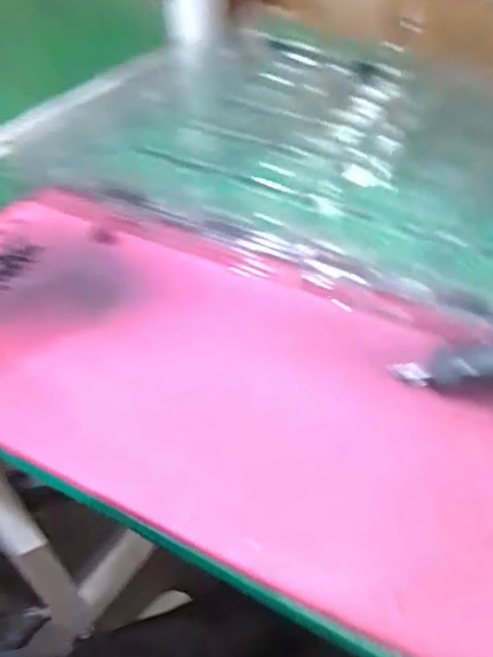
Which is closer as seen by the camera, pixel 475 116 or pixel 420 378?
pixel 420 378

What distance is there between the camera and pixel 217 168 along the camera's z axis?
0.617 metres

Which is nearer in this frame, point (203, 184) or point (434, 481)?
point (434, 481)

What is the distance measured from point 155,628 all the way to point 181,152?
18.17 inches

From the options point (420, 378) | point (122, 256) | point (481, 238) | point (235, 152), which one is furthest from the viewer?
point (235, 152)

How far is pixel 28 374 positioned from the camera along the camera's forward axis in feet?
1.503

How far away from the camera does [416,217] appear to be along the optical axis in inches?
21.43

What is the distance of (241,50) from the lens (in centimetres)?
78.9

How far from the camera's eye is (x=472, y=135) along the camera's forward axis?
0.650 meters

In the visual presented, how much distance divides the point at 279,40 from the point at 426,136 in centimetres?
26.4

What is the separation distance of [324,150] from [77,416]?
36.0cm

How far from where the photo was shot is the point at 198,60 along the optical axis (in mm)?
785

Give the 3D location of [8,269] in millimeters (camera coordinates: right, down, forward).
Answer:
(-189, -41, 555)

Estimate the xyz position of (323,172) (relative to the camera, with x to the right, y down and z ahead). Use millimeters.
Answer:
(78, -141, 603)

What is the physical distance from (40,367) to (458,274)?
32.3 cm

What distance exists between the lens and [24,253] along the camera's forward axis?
0.570m

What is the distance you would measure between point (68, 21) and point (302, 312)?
2.694 feet

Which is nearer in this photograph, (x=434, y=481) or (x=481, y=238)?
(x=434, y=481)

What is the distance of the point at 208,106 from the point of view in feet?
2.306

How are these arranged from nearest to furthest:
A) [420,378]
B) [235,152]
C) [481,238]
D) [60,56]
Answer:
[420,378]
[481,238]
[235,152]
[60,56]

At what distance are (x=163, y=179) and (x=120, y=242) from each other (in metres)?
0.078

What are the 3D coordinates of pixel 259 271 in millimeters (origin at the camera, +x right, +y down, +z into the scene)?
(15, -43, 528)

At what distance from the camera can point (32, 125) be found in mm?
736
